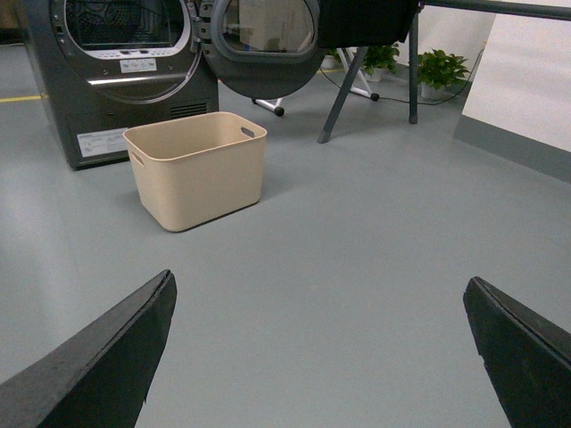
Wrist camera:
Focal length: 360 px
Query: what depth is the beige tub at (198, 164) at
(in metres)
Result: The beige tub at (198, 164) has a depth from the camera of 0.976 m.
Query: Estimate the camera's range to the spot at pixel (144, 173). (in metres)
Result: The spot at pixel (144, 173) appears at a camera distance of 0.995 m.
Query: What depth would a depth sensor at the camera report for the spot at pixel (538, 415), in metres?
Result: Looking through the camera, the spot at pixel (538, 415) is about 0.074 m away.
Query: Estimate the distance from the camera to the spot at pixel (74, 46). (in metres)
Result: The spot at pixel (74, 46) sits 1.118 m from the camera.
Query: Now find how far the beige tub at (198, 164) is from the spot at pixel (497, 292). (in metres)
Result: The distance separating the spot at pixel (497, 292) and the beige tub at (198, 164) is roughly 0.948 m.
